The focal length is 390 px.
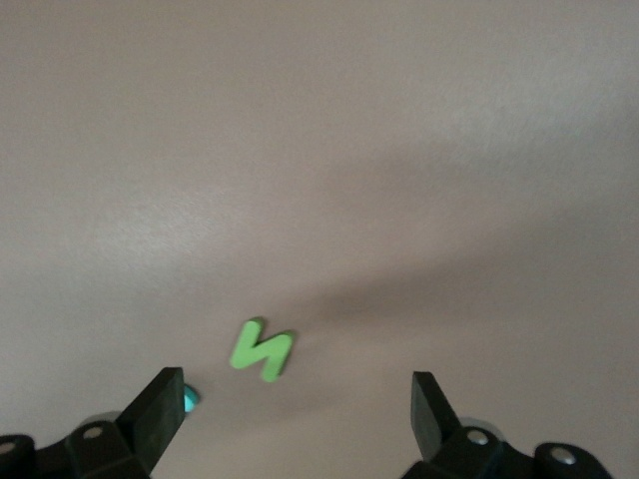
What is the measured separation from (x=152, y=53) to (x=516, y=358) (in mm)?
282

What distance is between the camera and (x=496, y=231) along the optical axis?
0.742 ft

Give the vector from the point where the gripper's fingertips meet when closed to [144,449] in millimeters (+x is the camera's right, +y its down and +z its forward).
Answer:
(-44, 0, -48)

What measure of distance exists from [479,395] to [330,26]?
0.775ft

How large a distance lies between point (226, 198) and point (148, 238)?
5.4cm

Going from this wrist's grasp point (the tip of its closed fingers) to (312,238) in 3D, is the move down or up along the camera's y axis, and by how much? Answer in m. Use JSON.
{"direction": "up", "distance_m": 0.066}

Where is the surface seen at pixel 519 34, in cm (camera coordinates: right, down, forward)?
(11.0, -11.7, 21.4)

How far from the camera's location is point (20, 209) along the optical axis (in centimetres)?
23.4

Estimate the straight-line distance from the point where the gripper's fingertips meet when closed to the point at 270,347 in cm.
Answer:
7.3

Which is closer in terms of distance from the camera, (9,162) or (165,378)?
(165,378)

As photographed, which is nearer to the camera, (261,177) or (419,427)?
(419,427)

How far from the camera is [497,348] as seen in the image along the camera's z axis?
0.234m

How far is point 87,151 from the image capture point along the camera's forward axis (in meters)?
0.229

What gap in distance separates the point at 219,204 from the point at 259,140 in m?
0.044

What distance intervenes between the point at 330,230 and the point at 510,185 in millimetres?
107

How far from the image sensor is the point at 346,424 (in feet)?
0.794

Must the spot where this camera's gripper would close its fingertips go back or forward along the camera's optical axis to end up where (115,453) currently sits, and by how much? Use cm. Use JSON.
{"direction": "back", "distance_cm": 7.1}

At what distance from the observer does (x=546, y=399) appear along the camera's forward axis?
236 mm

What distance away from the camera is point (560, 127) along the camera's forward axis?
0.718 feet

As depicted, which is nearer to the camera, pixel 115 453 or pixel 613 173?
pixel 115 453

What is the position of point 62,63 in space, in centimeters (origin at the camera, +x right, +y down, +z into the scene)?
(-15.2, -10.6, 22.4)

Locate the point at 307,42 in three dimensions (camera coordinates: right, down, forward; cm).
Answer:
(-0.9, -11.4, 21.8)

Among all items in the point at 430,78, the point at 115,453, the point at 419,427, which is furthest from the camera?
the point at 430,78

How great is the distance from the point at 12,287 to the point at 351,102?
9.36 inches

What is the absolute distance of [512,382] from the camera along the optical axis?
9.27 inches

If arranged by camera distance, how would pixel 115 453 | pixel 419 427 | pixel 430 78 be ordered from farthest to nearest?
pixel 430 78 > pixel 419 427 > pixel 115 453

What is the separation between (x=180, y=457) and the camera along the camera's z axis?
24.8 centimetres
